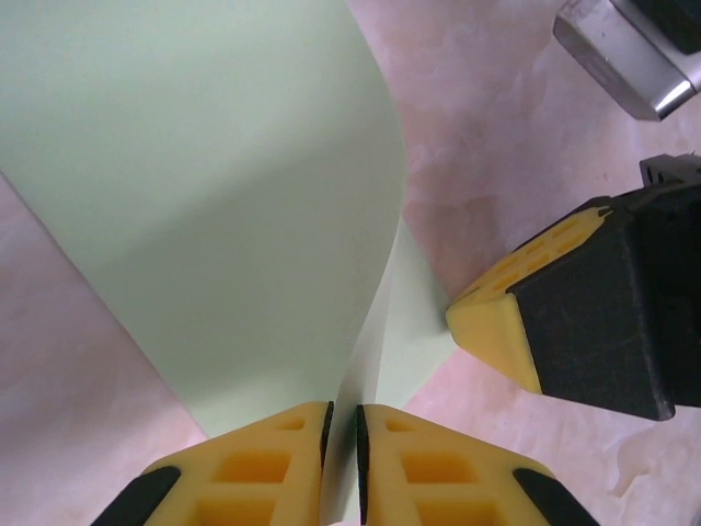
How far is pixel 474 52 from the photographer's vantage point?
0.183m

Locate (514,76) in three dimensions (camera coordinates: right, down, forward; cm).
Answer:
(7.8, -8.6, 19.4)

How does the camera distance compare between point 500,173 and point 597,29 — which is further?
point 500,173

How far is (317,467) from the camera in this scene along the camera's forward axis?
65 mm

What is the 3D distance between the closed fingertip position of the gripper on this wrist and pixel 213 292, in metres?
0.061

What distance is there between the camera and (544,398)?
197mm

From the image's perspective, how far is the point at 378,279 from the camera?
0.158 meters

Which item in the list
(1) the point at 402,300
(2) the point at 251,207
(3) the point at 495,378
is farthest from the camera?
(3) the point at 495,378

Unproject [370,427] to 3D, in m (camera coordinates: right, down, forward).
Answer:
(0.005, 0.029, 0.077)

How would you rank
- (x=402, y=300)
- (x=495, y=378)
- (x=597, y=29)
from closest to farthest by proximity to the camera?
(x=597, y=29) → (x=402, y=300) → (x=495, y=378)

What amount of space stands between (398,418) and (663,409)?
0.090 metres

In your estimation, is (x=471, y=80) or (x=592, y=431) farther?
(x=592, y=431)

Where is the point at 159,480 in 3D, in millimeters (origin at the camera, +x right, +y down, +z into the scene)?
(-26, 30, 60)

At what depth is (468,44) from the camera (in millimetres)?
182

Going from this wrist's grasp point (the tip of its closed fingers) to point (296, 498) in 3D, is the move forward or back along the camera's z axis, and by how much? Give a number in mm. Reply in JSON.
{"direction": "back", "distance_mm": 37}

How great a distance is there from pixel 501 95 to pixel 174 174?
14.4cm

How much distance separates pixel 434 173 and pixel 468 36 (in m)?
0.064

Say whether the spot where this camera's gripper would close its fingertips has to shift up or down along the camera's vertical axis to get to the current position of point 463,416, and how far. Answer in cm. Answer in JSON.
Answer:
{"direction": "down", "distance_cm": 2.7}

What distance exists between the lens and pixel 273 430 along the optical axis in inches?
3.01

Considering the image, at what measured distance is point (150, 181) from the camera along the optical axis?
0.124 metres

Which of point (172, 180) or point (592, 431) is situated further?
point (592, 431)

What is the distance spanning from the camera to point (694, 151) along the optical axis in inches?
10.44

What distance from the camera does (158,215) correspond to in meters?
0.125

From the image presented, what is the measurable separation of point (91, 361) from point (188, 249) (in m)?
0.040

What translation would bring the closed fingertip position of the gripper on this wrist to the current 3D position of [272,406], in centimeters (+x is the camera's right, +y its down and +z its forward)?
(-2.4, 1.1, 4.5)

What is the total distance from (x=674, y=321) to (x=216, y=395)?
13.3 centimetres

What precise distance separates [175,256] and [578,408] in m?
0.197
